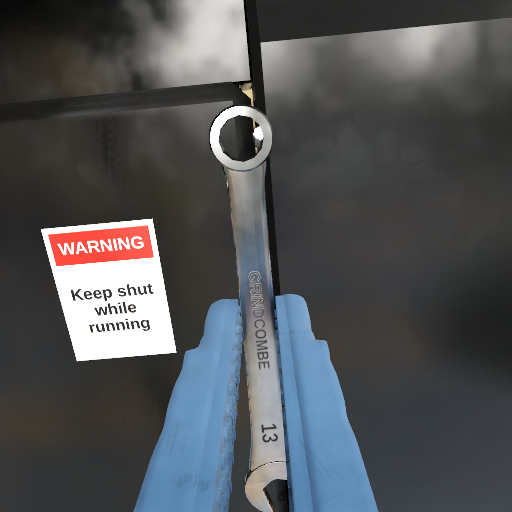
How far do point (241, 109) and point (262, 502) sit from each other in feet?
0.542

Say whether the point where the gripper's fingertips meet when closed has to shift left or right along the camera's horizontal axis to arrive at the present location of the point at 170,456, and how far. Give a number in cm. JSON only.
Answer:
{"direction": "left", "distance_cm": 1.8}

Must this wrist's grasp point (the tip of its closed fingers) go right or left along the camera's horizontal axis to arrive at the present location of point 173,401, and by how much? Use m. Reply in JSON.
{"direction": "left", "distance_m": 0.021}

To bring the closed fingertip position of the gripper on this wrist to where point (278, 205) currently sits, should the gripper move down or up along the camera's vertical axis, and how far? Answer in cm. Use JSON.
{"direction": "up", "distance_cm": 5.9}

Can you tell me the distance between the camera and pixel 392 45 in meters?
0.268

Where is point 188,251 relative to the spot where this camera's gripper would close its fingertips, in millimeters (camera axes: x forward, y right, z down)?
(147, -50, -27)

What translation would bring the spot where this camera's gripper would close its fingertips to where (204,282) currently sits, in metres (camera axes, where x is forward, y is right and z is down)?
(0.155, -0.040, -0.004)

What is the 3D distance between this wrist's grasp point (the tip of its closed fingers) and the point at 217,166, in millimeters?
154

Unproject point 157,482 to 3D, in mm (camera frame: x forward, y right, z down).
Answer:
(81, -18, 42)

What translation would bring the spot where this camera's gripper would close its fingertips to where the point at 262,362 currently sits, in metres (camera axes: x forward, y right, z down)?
(0.002, 0.002, 0.018)

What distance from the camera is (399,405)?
36.2 cm

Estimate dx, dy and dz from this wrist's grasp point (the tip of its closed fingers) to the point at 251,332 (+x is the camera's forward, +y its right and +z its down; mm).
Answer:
(-1, -3, 6)

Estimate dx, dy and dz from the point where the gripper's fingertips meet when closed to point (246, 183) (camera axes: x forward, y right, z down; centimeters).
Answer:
(-1.9, -0.4, -4.8)

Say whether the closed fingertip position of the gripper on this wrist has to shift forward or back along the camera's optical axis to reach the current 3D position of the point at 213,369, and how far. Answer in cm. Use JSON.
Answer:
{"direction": "back", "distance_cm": 5.0}

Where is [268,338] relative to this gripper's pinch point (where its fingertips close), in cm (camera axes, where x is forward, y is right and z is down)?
(-0.1, 0.4, 0.8)

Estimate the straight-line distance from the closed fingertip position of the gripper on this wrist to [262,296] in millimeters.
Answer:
10

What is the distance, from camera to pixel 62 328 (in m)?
0.333

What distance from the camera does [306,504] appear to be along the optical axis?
74mm
